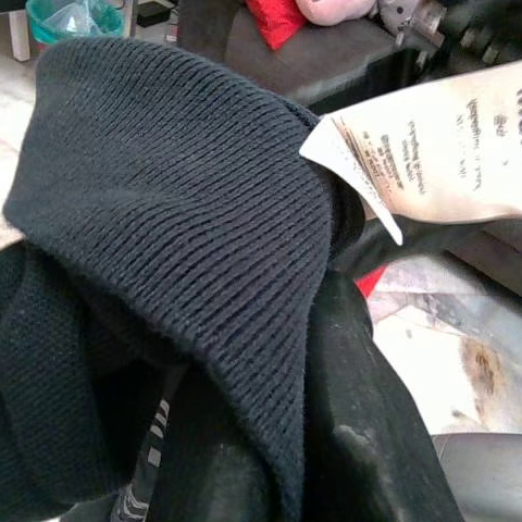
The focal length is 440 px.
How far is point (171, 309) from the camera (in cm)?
5.8
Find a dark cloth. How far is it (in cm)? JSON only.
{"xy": [169, 207], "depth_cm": 6.5}
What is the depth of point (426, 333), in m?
0.983
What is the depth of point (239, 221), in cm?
6.7
